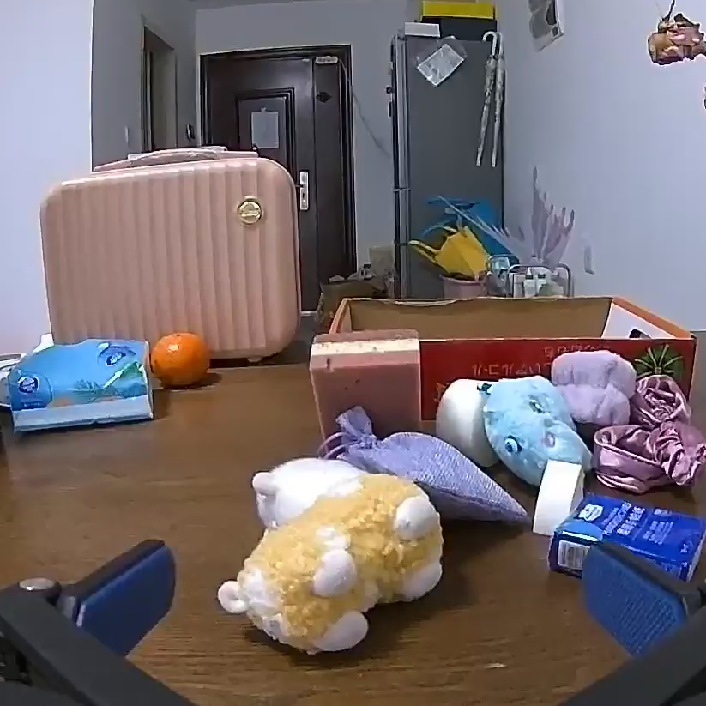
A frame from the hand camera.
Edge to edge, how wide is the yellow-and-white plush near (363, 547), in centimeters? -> Around 5.2 cm across.
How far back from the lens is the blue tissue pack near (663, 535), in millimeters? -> Maybe 295 mm.
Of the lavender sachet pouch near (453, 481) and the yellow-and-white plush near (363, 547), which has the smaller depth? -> The yellow-and-white plush is nearer.
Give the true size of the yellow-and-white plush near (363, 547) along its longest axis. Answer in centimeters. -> Looks like 9.4 cm.
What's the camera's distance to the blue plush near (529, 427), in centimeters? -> Roughly 39.3 cm from the viewpoint.
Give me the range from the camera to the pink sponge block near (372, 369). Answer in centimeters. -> Its depth is about 40.1 cm.
